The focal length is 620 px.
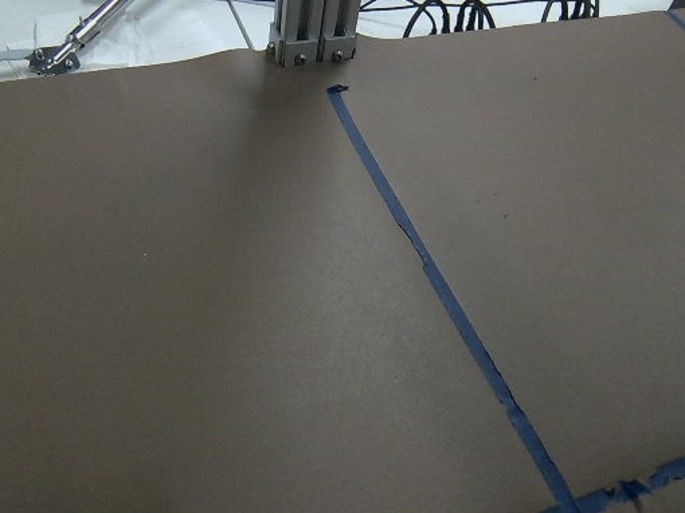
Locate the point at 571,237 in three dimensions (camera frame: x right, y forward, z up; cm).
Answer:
(15.9, 44.2, 1.4)

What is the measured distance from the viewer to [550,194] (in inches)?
18.34

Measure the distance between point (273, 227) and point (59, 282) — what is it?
13.4 centimetres

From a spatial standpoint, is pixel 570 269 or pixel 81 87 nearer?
pixel 570 269

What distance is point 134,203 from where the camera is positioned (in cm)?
40.2

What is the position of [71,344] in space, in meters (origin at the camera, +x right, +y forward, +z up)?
(-0.147, 0.334, -0.048)

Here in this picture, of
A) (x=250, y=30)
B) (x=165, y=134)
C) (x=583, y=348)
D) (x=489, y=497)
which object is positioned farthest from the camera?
(x=250, y=30)

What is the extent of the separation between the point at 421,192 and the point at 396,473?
0.204 meters

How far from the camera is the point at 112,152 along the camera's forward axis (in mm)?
426

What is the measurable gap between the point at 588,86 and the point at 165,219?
1.275 feet

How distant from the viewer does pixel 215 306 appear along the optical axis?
363mm

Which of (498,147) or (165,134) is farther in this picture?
(498,147)

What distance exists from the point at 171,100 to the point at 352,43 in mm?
154

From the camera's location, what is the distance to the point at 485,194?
17.94 inches

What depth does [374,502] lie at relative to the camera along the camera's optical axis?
0.307m

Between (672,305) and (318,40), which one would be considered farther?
(318,40)

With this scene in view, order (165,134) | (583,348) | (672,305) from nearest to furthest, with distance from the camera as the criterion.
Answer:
(583,348), (672,305), (165,134)

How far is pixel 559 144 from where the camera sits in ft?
1.650

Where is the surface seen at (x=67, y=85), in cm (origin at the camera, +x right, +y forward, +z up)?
(-20.6, 46.1, 12.9)

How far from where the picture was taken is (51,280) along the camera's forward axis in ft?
1.172

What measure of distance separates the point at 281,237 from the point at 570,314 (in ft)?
0.619

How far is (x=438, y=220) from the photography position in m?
0.432

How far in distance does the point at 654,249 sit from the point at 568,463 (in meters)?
0.187
